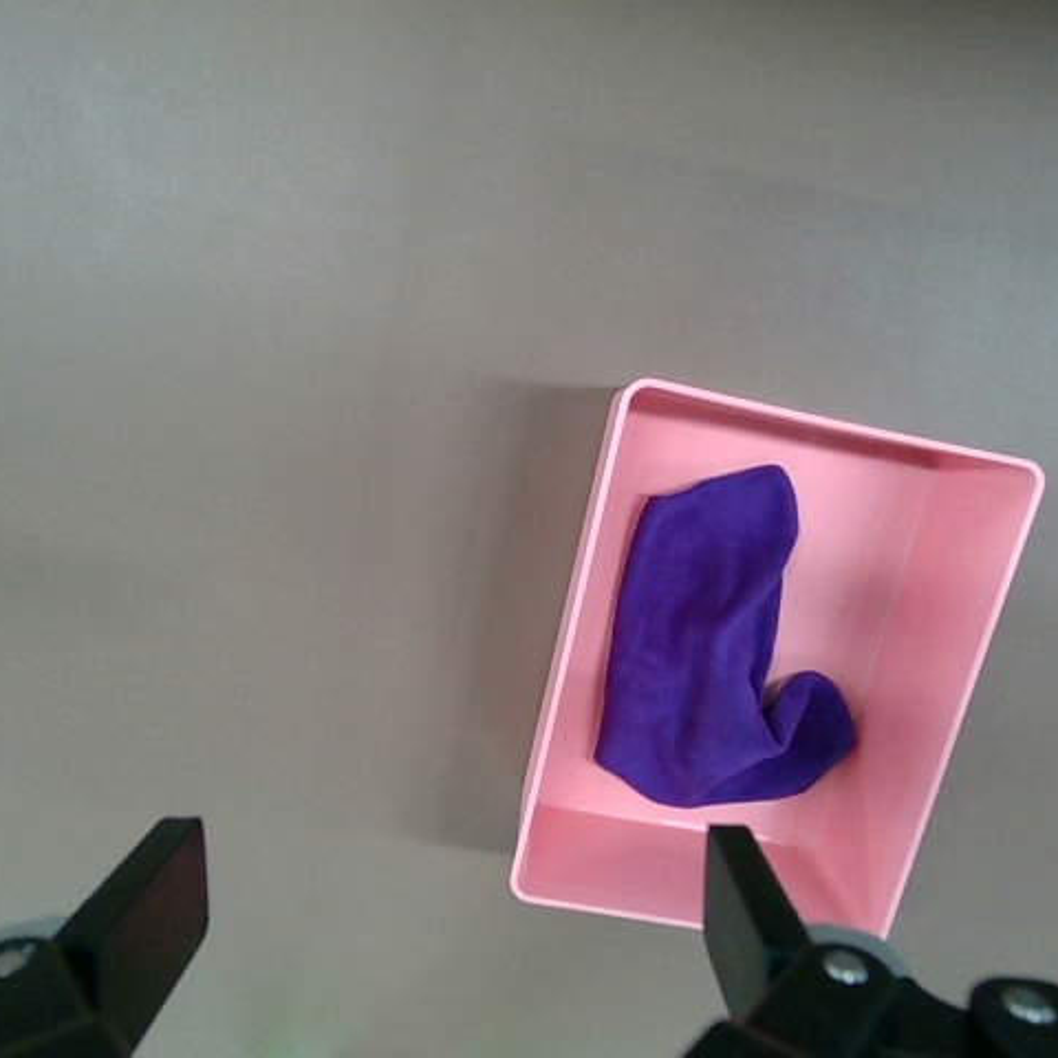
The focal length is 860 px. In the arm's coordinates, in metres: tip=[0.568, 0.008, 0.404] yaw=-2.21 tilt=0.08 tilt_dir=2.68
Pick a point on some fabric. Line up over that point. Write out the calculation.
Fabric: at (695, 732)
Where the gripper would land: (489, 501)
Error right in the image ≈ 0.134 m
Error up in the image ≈ -0.155 m
Image right, in the arm's axes = (cos(yaw), sin(yaw)) = (cos(-2.21), sin(-2.21)) = (-0.597, -0.803)
Image up, in the arm's axes = (-sin(yaw), cos(yaw)) = (0.803, -0.597)
Move = error right × image right + error up × image up = 0.134 × (-0.597, -0.803) + (-0.155) × (0.803, -0.597) = (-0.204, -0.015) m
New position = tip + move = (0.568, 0.008) + (-0.204, -0.015) = (0.364, -0.007) m
Distance to move = √((-0.204)² + (-0.015)²) = 0.205 m
Lined up already (within 0.02 m)? 0.205 ≥ 0.02, so no
